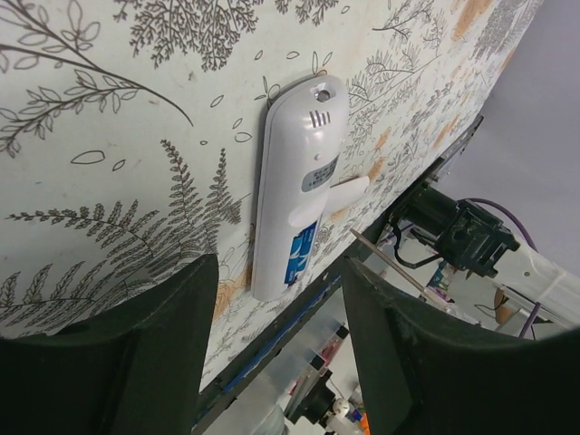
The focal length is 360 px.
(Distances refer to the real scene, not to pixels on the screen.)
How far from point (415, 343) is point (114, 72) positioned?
0.291 feet

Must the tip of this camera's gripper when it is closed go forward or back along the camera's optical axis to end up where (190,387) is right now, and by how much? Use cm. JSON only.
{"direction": "back", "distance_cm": 4.3}

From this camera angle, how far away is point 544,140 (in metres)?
0.644

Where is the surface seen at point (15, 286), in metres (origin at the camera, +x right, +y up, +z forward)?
(-0.072, -0.018, 0.095)

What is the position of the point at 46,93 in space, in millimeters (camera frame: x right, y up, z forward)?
(-50, 27, 74)

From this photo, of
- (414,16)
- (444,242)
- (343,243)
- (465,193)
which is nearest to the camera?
(414,16)

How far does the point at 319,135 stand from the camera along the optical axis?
0.462 feet

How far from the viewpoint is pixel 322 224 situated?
27.9 cm

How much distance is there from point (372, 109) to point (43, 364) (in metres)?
0.220

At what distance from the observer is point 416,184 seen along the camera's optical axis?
0.534 m

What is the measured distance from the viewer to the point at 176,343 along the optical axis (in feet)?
0.302

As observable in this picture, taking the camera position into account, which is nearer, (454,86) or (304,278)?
(304,278)

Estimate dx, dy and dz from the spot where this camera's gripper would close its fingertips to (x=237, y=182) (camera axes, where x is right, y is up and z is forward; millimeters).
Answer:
(-18, 34, 2)

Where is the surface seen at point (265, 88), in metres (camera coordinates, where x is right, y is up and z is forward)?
(-0.007, 0.049, 0.130)

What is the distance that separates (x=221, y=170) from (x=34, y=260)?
6.8 cm

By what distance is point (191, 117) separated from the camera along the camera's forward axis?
110mm

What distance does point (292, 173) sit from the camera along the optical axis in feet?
0.490

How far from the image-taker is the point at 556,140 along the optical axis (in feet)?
2.070

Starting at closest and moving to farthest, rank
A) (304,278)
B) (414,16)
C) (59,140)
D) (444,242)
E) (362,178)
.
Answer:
(59,140)
(414,16)
(362,178)
(304,278)
(444,242)

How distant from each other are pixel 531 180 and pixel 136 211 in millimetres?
794

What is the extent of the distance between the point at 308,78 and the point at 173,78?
0.069 m

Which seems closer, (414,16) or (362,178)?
(414,16)

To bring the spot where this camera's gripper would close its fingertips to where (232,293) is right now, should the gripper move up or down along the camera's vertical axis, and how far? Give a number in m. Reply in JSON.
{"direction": "down", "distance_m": 0.026}

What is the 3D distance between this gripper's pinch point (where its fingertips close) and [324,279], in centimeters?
28.2

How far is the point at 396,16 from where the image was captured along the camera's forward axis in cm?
17.9

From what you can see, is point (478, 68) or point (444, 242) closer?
point (478, 68)

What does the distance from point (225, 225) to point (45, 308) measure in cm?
7.7
